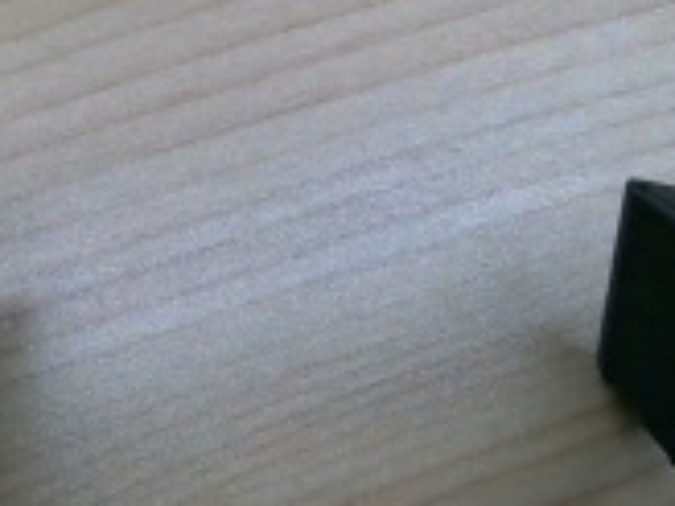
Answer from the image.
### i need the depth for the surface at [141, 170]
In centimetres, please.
11 centimetres

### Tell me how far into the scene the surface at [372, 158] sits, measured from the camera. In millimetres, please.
119 millimetres

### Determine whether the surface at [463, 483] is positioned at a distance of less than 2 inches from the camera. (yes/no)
no

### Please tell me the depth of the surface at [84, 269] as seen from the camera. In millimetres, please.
108 millimetres

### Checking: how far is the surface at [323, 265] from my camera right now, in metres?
0.11 metres

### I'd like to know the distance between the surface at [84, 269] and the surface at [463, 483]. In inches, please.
2 inches

